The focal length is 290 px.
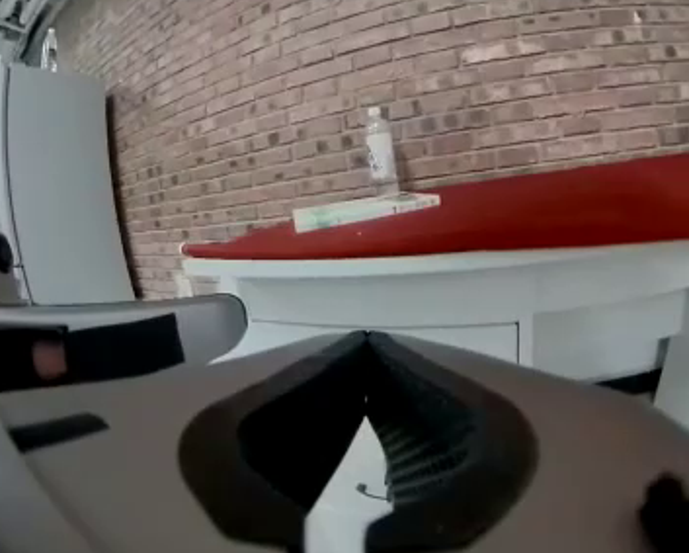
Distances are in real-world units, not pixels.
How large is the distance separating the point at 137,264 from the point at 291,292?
1.502 m

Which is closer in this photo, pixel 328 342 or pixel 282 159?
pixel 328 342

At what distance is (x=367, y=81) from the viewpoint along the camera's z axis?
709 millimetres

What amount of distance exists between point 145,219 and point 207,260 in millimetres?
1316

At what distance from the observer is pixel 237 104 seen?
2.915ft

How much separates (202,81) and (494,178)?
1108 millimetres

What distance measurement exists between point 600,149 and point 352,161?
70.8 centimetres

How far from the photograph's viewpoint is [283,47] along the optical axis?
75.2cm

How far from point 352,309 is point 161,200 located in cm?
126.6

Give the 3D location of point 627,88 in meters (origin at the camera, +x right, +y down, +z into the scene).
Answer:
(0.757, -0.437, 0.463)

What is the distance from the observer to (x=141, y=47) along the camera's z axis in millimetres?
972

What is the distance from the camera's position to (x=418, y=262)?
203 mm

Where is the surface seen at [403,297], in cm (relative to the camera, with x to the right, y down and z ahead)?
(5.6, 2.2, 28.5)

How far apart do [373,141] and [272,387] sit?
679mm

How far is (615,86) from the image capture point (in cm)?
47.5

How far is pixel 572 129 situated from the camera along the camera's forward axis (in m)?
0.568

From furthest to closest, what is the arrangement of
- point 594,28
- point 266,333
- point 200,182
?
point 200,182
point 594,28
point 266,333

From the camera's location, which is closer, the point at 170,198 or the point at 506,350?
the point at 506,350

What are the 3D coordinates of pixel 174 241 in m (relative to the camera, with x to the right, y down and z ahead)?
(-0.762, -0.124, 1.237)

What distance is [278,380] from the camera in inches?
3.25

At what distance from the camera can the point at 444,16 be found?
561 mm

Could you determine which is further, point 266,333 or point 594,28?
point 594,28

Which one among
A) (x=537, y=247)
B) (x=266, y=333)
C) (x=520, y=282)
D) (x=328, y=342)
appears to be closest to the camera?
(x=328, y=342)
